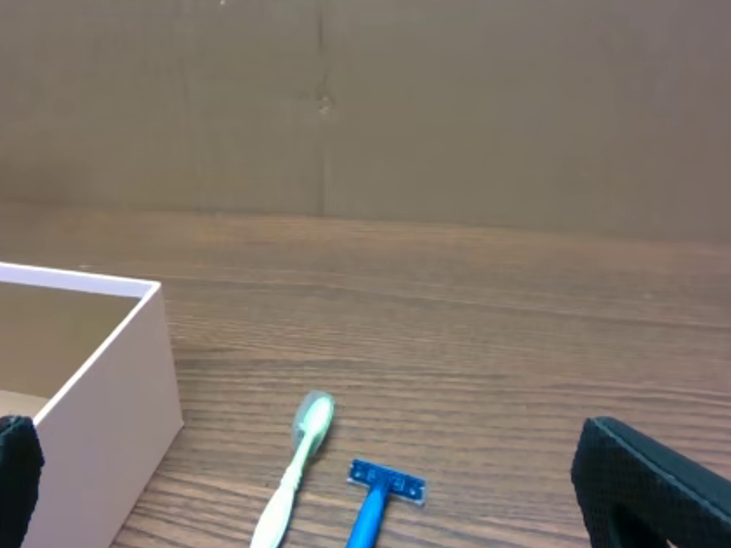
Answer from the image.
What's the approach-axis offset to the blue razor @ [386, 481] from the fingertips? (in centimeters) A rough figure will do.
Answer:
15
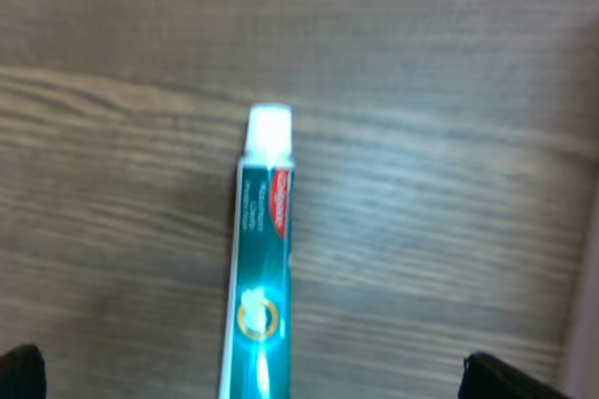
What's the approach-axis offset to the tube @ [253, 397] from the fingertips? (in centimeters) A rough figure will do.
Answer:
4
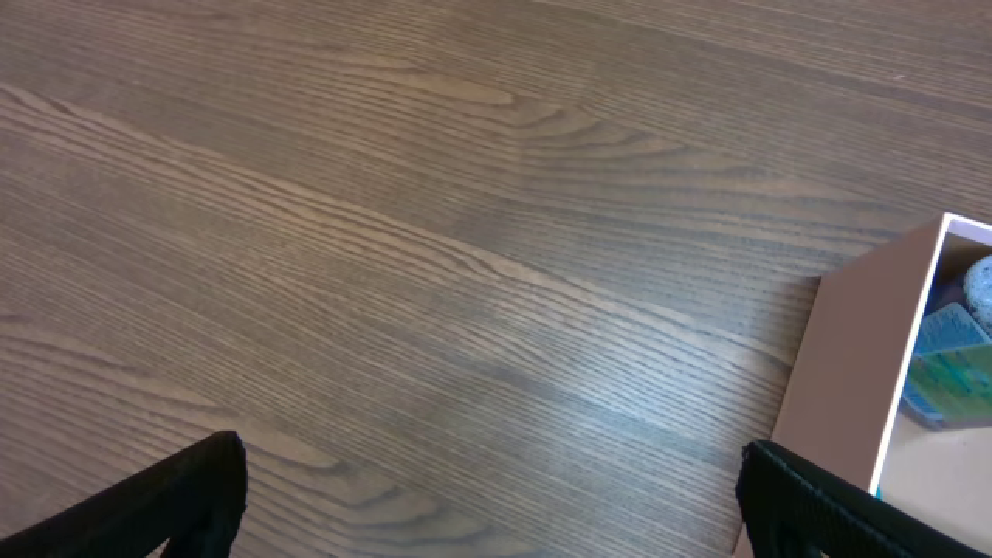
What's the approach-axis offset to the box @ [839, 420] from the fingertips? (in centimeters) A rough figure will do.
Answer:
11
